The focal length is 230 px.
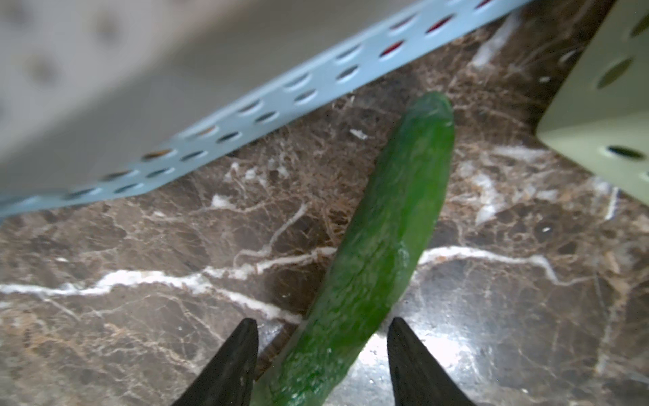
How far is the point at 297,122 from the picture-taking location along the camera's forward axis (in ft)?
0.323

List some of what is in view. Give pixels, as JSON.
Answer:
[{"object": "cucumber", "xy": [386, 228]}]

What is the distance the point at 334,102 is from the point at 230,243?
0.077m

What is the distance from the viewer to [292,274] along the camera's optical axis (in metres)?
0.106

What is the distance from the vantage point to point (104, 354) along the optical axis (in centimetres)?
12.2

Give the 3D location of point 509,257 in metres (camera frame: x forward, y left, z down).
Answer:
(0.096, -0.079, 0.022)

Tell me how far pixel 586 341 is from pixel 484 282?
48 mm

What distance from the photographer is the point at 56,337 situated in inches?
4.90

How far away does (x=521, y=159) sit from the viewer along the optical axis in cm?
9.1

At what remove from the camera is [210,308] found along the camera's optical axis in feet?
0.369

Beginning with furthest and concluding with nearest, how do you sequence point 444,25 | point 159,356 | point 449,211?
point 159,356 > point 449,211 > point 444,25

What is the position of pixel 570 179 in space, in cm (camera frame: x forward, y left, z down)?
(9.0, -9.9, -0.9)

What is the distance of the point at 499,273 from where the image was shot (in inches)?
3.81

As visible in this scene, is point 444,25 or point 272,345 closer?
point 444,25

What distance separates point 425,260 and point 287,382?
0.240ft

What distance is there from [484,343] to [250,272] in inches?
4.34

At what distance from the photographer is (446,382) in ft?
0.206

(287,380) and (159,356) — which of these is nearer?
(287,380)
